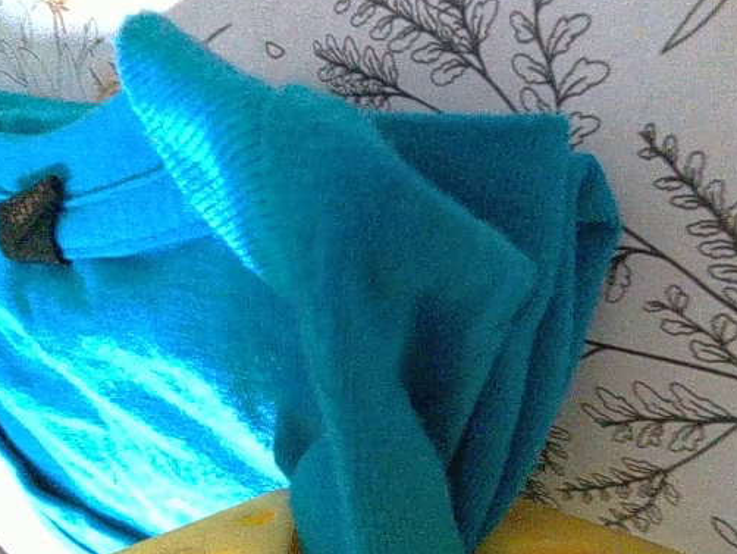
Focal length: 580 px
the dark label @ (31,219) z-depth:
0.10 m
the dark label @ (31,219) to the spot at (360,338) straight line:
0.07 m
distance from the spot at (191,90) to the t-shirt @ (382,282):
0.03 m
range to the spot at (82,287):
0.10 m
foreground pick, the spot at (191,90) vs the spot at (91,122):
the spot at (191,90)
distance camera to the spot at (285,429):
0.08 m
